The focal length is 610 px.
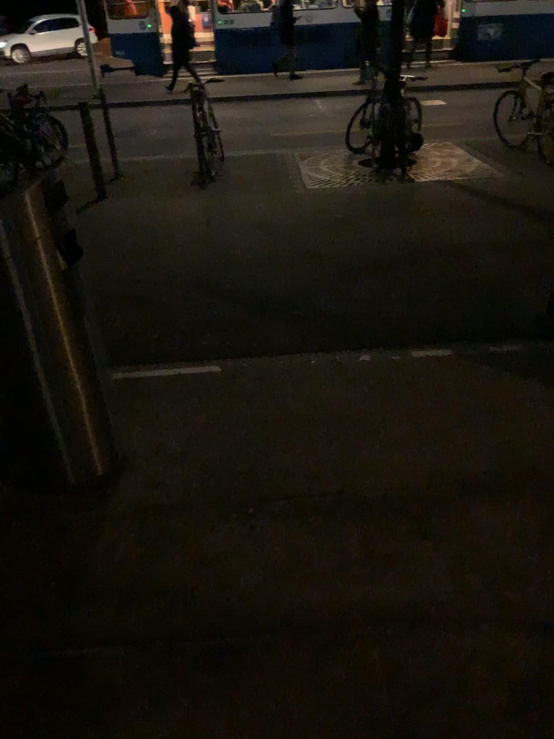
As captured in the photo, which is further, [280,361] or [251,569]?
[280,361]

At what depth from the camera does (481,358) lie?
2768 mm

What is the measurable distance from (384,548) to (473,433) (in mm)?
679

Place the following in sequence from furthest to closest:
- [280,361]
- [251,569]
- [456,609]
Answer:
[280,361]
[251,569]
[456,609]

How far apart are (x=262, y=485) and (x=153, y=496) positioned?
0.38m

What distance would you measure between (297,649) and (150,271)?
330cm

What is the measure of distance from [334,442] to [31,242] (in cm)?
124

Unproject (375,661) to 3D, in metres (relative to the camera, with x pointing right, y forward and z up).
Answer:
(0.25, 1.52, -0.74)

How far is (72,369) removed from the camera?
1.92 meters

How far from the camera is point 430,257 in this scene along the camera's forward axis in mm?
4395

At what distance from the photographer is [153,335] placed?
352cm

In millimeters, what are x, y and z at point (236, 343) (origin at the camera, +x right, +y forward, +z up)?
(-215, 3355, 99)

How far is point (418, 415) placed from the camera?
239 centimetres

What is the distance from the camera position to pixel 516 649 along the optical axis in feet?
4.99

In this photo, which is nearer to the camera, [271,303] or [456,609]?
[456,609]

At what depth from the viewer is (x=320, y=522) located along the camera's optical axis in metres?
1.93

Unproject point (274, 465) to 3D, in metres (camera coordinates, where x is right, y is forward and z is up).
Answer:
(-0.01, 2.18, -0.37)

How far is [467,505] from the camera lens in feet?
6.41

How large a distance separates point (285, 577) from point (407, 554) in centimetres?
36

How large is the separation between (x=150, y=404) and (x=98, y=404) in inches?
21.4

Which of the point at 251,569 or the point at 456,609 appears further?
the point at 251,569

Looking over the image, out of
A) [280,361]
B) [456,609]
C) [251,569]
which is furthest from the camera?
[280,361]

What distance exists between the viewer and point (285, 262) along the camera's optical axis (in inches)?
173
